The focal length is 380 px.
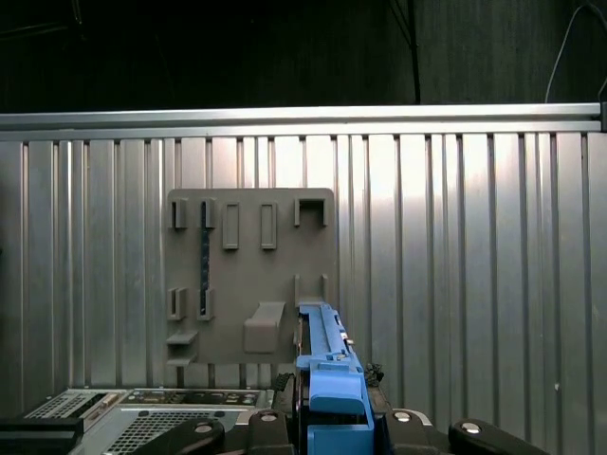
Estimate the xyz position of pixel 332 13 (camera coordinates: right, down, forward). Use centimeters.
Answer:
(10.0, -75.5, 128.8)

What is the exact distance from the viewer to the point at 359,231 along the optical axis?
470mm

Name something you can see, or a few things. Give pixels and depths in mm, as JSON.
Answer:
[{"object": "grey plate", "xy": [251, 247], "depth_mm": 460}]

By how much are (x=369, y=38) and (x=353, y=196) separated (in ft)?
3.396

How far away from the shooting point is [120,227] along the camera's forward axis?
18.62 inches

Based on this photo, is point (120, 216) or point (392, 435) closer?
point (392, 435)

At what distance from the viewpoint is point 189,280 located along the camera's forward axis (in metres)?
0.462

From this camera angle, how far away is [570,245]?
1.531ft

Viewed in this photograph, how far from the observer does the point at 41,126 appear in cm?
47.2

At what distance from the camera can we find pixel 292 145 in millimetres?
472

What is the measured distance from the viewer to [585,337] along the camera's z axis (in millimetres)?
467

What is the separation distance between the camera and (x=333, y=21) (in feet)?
4.223

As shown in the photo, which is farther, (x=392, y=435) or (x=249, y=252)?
(x=249, y=252)

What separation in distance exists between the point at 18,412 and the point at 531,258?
675mm

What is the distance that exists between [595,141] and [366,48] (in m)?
0.975

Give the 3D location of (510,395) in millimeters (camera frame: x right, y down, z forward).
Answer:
(261, 207, 467)

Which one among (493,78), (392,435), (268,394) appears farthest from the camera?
(493,78)

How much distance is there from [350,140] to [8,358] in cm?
51.5
